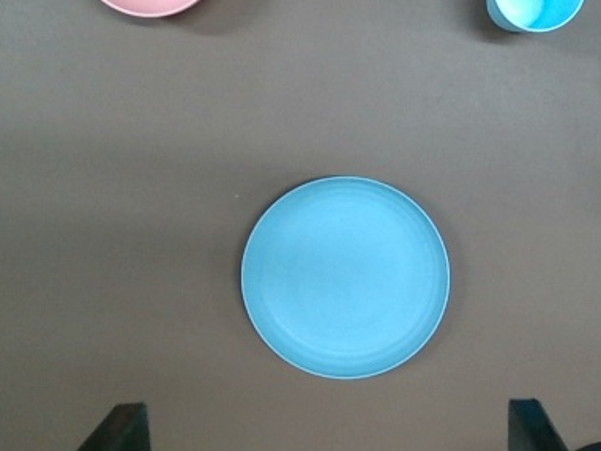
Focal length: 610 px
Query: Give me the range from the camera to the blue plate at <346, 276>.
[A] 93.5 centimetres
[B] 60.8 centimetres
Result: B
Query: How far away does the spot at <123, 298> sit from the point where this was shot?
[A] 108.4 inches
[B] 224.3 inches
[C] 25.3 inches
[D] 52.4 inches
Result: C
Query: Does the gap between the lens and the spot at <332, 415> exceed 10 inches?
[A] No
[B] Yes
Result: B
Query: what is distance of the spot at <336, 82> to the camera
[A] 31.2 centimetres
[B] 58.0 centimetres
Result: B
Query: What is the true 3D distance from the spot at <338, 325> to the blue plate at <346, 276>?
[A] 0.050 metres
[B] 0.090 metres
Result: A
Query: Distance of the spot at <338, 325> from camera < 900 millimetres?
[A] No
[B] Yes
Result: B
